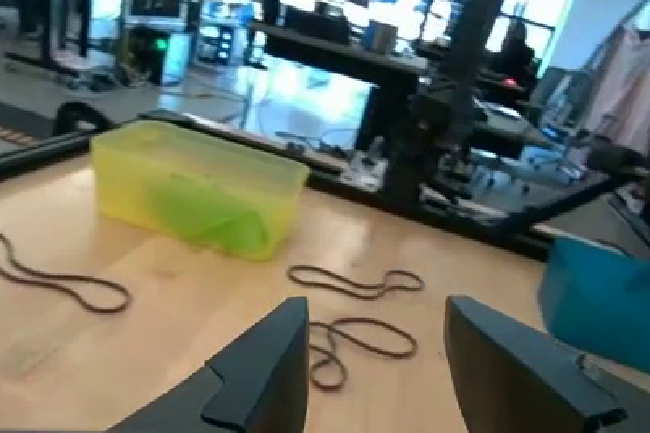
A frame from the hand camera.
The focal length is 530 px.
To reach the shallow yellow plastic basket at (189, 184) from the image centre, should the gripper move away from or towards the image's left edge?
towards
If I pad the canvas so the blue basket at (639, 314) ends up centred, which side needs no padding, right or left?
left
